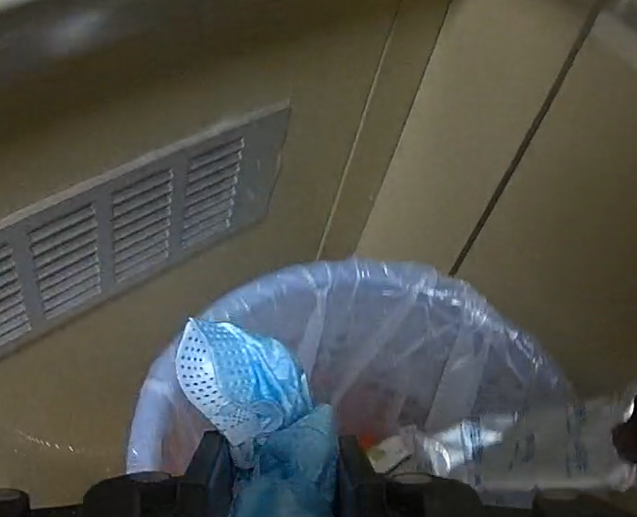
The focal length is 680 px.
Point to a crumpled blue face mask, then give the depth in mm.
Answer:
(252, 398), 153 mm

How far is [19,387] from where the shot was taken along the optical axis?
310mm

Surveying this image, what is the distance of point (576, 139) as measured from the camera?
31.9 centimetres

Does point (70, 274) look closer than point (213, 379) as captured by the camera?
No

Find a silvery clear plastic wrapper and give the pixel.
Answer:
(521, 449)

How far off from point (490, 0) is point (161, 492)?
0.295 meters

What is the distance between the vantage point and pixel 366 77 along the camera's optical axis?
1.094ft

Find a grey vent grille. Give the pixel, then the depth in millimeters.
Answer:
[47, 272], 267 millimeters

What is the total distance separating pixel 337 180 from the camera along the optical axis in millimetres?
394

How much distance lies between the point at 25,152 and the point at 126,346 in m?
0.164

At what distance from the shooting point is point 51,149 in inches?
8.74

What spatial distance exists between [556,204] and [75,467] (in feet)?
1.093

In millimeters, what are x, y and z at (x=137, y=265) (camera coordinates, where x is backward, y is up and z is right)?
(-311, -3, -84)

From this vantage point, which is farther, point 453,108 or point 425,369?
point 425,369

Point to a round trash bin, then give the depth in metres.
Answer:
(485, 326), 0.382 metres

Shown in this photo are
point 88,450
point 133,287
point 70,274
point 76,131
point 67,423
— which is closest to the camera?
point 76,131

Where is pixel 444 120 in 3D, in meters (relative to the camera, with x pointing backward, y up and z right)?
(-0.379, 0.078, 0.072)

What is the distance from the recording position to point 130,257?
0.303 m

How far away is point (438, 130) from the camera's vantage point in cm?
38.6

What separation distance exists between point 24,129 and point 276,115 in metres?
0.125

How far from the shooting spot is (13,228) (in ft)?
0.769
